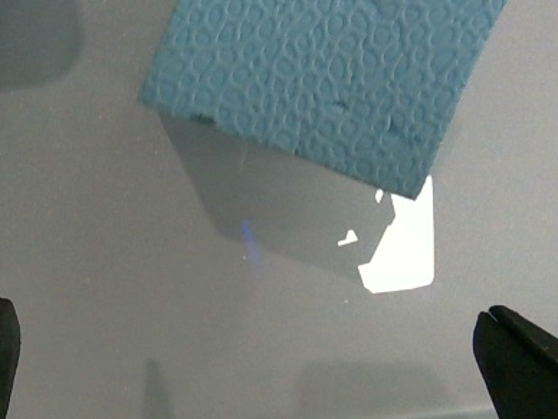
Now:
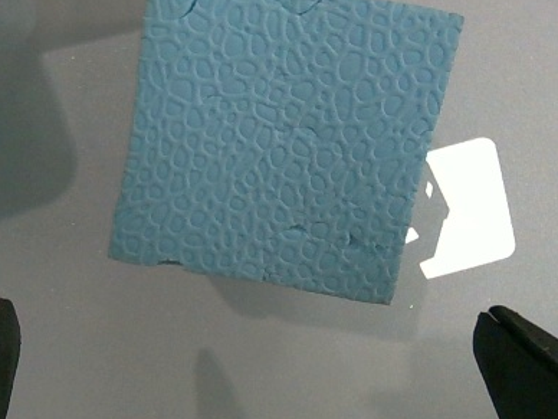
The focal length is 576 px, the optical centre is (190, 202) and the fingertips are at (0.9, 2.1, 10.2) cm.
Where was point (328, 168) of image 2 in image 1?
[382, 47]
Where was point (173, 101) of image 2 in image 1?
out of view
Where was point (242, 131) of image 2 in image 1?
out of view
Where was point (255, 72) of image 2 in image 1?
out of view
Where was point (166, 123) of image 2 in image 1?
out of view
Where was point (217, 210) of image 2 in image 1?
[263, 70]
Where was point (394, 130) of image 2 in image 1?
[455, 19]
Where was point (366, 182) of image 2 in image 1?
[417, 68]
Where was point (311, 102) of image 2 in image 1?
out of view
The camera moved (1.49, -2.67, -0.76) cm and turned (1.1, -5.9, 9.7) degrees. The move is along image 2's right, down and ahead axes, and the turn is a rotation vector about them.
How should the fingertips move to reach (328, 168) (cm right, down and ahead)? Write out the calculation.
Same point in image 1: (382, 47)
Lens distortion: small
Without the rotation = (382, 47) rotated by (-1.1, 5.9, -9.7) degrees = (419, 17)
Shift in y = 17 - 168 = -151 px
Pixels from centre = 17 - 202 = -185 px
Depth = (focal length * move down - pixels from centre * move ahead) / shift = (576 * (-2.67) - (-185) * (-0.76)) / (-151) = (-1537.92 - 140.6) / (-151) = -1678.52 / (-151) = 11.1 cm
Right of the camera = (x - centre x) * depth / focal length = (328 - 190) * 11.1 / 576 = 2.7 cm
Down from the camera = (y - centre y) * depth / focal length = (168 - 202) * 11.1 / 576 = -0.7 cm
Offset = (right, down, depth) - fingertips = (2.7, -0.7, 11.1) - (0.9, 2.1, 10.2) = (1.8, -2.8, 0.9) cm
If I closed now, would that point be between the fingertips? no
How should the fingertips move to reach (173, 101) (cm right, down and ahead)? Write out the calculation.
Same point in image 1: out of view, so can't triangulate
Estimated depth: about 10.9 cm
Right of the camera = (x - centre x) * depth / focal length = (173 - 190) * 10.9 / 576 = -0.3 cm
Down from the camera = (y - centre y) * depth / focal length = (101 - 202) * 10.9 / 576 = -1.9 cm
Offset = (right, down, depth) - fingertips = (-0.3, -1.9, 10.9) - (0.9, 2.1, 10.2) = (-1.2, -4.0, 0.7) cm
If I closed now, would that point be between the fingertips? no
